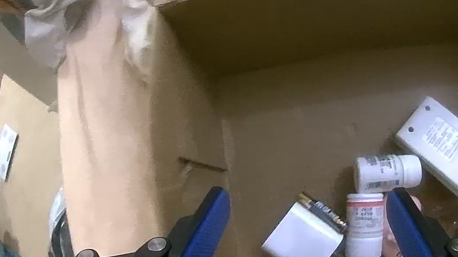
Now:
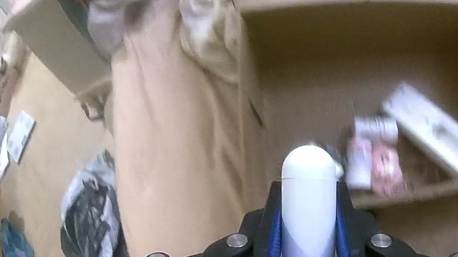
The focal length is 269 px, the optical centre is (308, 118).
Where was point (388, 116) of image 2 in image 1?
[408, 152]
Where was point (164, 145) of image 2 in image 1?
[108, 194]
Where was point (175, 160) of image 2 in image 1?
[121, 216]
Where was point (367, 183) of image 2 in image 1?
[377, 255]
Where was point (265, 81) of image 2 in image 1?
[223, 101]
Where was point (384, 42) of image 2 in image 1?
[397, 32]
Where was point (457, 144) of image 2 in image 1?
out of view
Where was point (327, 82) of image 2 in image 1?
[313, 97]
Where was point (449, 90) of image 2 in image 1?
out of view
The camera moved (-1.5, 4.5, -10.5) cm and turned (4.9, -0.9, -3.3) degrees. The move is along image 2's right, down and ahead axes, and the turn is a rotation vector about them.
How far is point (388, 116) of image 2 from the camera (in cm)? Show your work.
Match in image 1: (408, 152)
Lens distortion: too large to triangulate
Depth by eye ≈ 29.2 cm
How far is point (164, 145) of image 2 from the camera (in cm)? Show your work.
Match in image 1: (108, 194)
Lens distortion: too large to triangulate
Depth by eye ≈ 29.8 cm
